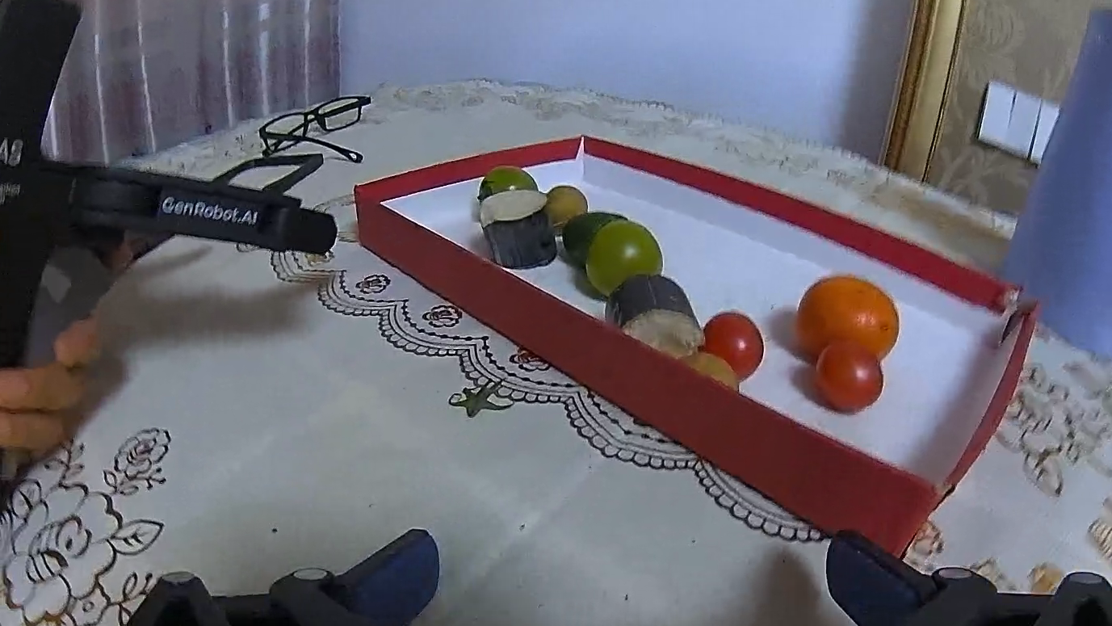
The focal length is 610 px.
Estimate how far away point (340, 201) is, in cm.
37.3
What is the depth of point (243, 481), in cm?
16.8
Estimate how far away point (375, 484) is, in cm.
17.6
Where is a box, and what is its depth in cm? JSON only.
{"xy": [741, 245], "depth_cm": 34.5}
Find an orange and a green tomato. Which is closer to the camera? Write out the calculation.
Orange: at (840, 307), depth: about 23.7 cm
Green tomato: at (624, 249), depth: about 26.2 cm
Compare the depths: 23.7 < 26.2
Closer: orange
